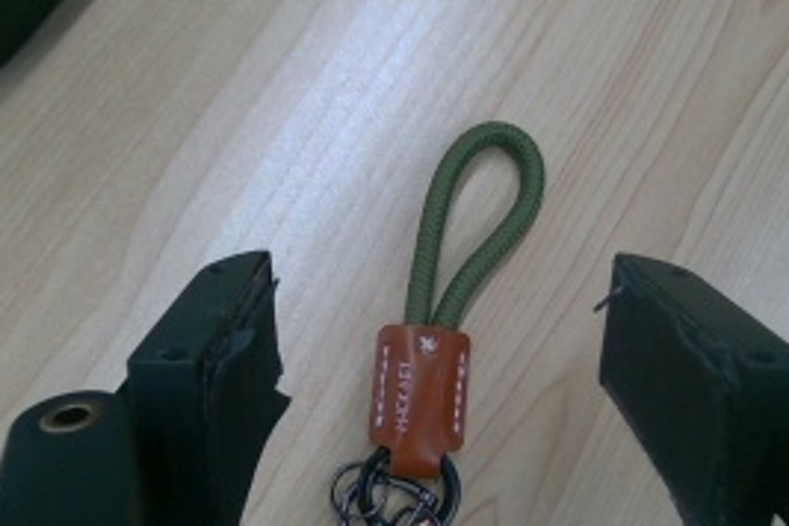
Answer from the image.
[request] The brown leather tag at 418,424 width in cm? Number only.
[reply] 2.4
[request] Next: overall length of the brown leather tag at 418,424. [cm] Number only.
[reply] 4.0
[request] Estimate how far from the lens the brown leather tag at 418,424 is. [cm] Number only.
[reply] 16.9
